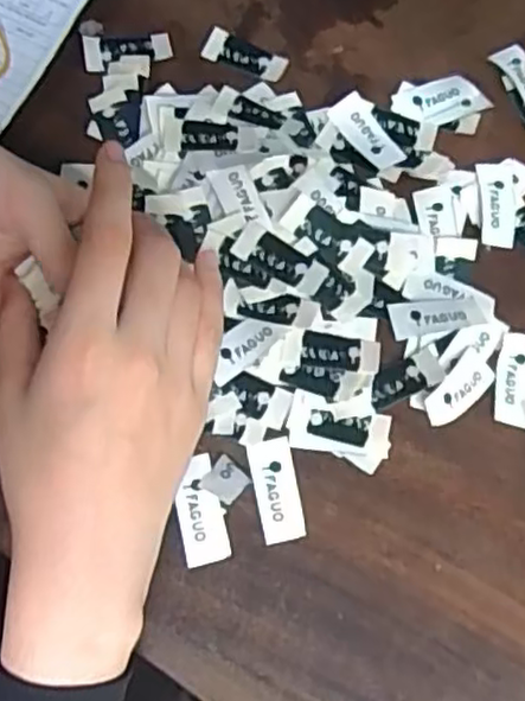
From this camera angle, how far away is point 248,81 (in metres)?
0.425

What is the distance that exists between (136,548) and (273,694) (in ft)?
0.318

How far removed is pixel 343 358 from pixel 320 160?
11.0 cm

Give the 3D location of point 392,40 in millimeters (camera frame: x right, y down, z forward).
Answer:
(74, -177, 447)

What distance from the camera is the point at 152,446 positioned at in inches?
11.62

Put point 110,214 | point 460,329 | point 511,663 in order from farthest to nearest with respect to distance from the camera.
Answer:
1. point 460,329
2. point 511,663
3. point 110,214

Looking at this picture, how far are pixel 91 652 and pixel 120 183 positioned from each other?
0.568 ft

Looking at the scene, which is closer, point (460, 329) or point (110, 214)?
point (110, 214)

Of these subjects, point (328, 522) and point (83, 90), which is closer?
point (328, 522)

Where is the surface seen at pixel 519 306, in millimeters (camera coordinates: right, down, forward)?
(131, -23, 406)

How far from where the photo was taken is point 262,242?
38.9cm

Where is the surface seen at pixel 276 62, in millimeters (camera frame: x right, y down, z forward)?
(8, -159, 432)

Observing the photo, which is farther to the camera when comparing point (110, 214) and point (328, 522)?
point (328, 522)

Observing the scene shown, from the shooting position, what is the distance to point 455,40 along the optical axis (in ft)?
1.483

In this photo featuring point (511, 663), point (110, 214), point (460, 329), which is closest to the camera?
point (110, 214)

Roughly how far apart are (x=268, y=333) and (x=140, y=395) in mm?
106

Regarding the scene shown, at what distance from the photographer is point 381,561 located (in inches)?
14.13

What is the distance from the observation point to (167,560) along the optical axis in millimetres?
348

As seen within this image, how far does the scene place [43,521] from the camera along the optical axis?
282mm

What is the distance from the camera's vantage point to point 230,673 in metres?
0.337

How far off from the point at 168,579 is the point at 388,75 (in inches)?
11.49

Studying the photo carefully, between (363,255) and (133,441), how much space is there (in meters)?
0.167

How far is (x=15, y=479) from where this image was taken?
0.941ft
